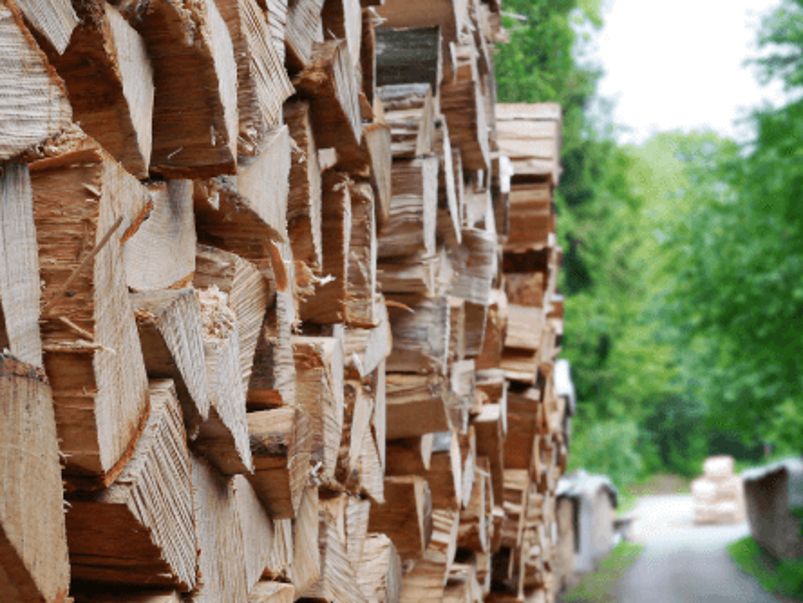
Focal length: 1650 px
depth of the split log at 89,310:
88.8 centimetres
